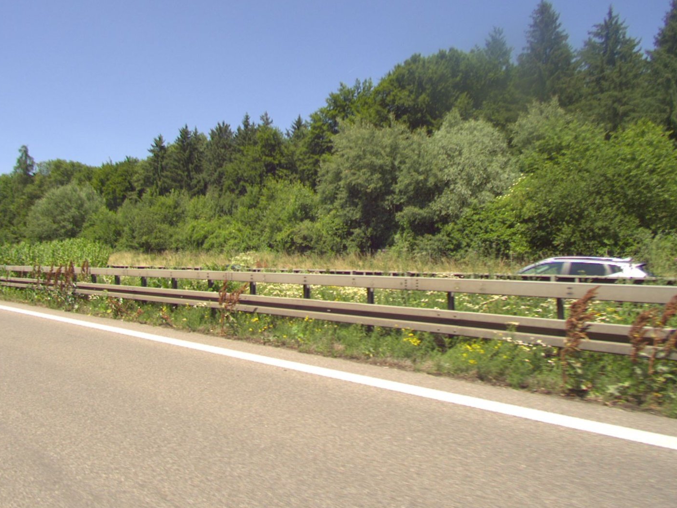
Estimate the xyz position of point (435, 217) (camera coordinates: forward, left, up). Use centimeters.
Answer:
(3696, -709, 261)

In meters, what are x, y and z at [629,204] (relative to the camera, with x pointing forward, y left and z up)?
(31.19, -17.27, 2.88)

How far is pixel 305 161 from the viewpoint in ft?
223

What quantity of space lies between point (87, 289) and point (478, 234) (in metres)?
28.3

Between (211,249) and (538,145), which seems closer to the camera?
(538,145)

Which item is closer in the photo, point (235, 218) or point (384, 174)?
point (384, 174)

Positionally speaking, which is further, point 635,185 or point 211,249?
point 211,249

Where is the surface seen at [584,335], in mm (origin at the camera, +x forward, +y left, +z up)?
(5613, -2644, -857)

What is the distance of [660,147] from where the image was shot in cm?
3203

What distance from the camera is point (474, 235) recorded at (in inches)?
1411

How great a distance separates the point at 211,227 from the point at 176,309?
46556 millimetres

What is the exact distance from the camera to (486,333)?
619 cm

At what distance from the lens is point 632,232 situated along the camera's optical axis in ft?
99.6

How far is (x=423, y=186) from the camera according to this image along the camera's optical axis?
37.1 meters

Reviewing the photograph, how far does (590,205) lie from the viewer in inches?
1278

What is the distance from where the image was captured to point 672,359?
18.0 ft

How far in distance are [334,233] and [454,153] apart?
1166cm

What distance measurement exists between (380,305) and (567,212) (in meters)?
27.5

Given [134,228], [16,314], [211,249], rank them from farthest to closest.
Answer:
[134,228] → [211,249] → [16,314]

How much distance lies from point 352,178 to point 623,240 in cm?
1896

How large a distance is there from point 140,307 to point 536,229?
27.3m

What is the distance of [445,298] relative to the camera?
8164 mm

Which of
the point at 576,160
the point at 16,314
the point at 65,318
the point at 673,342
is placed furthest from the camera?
the point at 576,160
